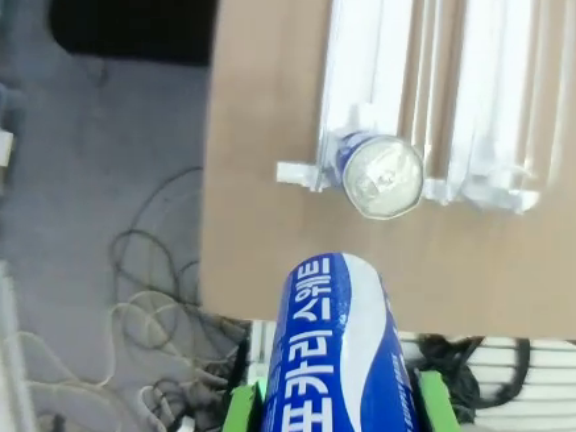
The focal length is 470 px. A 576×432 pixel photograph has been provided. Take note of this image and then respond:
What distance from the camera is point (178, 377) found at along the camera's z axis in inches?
57.95

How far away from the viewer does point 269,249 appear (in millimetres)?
445

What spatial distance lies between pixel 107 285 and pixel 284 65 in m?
1.204

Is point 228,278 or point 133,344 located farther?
point 133,344

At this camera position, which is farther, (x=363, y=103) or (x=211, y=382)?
(x=211, y=382)

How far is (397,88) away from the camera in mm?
405

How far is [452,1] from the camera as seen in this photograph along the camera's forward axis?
1.279 ft

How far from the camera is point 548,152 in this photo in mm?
418

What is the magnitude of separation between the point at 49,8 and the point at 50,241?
78.6cm

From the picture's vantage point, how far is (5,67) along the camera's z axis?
1.295m

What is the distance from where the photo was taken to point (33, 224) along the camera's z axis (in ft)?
4.547

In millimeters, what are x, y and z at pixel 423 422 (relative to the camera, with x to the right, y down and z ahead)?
(36, 55, 114)

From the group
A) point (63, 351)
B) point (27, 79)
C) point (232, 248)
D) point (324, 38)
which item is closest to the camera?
point (324, 38)

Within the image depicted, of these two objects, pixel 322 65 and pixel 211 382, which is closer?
pixel 322 65

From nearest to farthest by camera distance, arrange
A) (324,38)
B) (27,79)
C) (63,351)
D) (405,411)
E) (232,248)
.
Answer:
(405,411) → (324,38) → (232,248) → (27,79) → (63,351)

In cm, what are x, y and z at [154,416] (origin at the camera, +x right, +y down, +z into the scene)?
(-47.4, 68.0, 150.2)

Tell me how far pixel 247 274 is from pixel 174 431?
4.262 feet

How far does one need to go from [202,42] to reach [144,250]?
729 mm

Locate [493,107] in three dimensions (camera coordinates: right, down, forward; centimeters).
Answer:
(18.7, -10.5, 40.5)

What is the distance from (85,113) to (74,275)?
1.657ft

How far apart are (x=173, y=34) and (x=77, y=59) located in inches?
23.42

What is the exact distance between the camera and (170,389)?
148.2 centimetres

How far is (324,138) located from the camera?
0.416 meters
